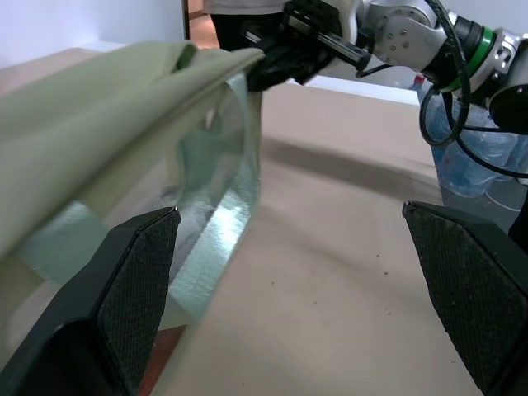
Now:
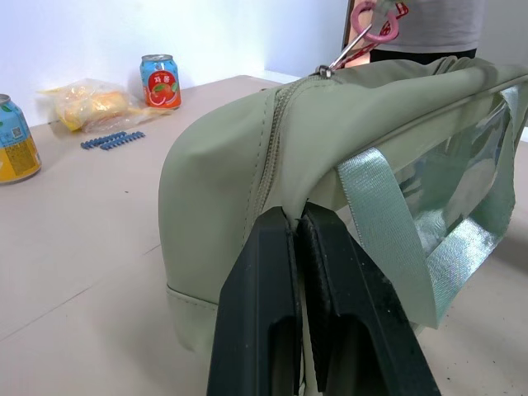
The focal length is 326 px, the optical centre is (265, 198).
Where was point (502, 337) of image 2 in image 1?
[313, 245]
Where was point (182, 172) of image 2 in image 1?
out of view
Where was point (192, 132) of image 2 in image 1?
out of view
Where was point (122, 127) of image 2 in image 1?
out of view
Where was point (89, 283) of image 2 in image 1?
out of view
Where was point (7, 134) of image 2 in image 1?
out of view
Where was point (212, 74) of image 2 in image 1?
[34, 50]
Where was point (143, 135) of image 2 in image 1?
out of view
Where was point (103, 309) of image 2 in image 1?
out of view
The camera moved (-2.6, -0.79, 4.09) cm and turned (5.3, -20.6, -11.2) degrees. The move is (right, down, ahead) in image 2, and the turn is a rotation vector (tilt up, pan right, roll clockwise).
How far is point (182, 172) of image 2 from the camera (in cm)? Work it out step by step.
Same point in image 1: out of view, so can't triangulate
Depth by eye ≈ 12.3 cm
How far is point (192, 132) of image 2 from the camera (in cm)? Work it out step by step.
Same point in image 1: out of view, so can't triangulate
Depth by eye ≈ 12.7 cm
